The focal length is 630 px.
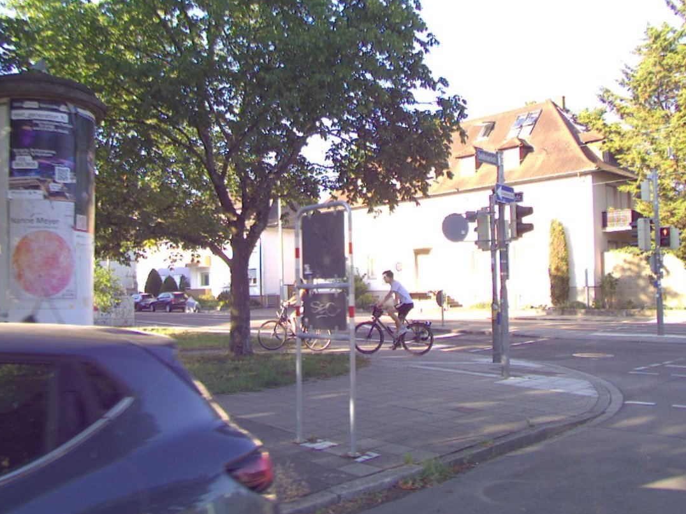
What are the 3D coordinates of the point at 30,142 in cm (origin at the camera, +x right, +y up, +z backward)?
(-383, 135, -745)

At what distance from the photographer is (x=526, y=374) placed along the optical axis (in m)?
10.9

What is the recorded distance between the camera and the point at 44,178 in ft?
24.6

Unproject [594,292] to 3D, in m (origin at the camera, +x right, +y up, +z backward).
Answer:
(13.38, -1.82, -35.49)

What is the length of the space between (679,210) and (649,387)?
24.6 m

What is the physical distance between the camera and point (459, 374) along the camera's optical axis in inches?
417

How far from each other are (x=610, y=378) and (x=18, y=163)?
966 centimetres

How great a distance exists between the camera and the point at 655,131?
3274 cm

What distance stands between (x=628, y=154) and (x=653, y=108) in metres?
3.28

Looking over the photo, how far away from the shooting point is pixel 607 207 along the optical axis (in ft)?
119

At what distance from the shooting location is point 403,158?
523 inches

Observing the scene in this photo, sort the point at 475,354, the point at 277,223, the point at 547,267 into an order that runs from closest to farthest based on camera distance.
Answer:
1. the point at 475,354
2. the point at 547,267
3. the point at 277,223

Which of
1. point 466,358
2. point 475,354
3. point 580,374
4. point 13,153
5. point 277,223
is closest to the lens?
point 13,153

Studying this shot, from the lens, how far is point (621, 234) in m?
37.8

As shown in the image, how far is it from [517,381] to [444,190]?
32.8 m

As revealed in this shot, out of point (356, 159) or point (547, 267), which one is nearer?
point (356, 159)

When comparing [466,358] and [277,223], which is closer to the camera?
[466,358]

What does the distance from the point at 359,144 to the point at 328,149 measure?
0.72 m

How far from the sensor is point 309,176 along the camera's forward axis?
15966 millimetres

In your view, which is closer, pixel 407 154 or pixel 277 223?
pixel 407 154

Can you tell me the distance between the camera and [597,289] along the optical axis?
35.4 meters

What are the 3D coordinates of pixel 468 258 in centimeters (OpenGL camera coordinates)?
(782, -9, -4079)

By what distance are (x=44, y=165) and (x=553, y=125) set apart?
37.6m
